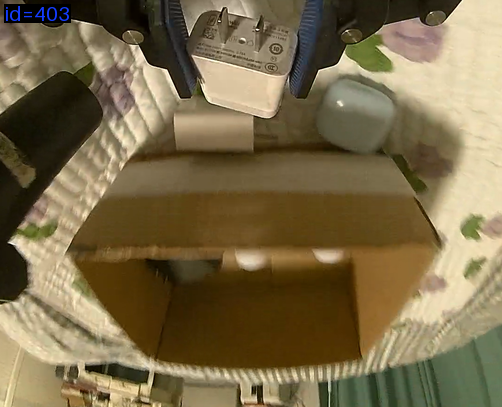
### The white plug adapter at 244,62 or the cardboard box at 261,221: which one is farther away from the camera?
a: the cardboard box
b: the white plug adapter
a

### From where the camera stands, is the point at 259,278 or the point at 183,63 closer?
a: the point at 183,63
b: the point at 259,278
a

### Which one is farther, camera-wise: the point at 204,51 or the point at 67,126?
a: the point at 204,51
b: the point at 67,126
b

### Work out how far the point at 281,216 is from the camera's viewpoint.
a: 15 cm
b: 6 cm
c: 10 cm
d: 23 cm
a

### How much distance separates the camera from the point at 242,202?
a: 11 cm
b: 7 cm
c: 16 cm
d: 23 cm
c

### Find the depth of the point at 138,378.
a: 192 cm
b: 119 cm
a

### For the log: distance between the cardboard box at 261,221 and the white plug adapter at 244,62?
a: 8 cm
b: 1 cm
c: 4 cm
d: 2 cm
a

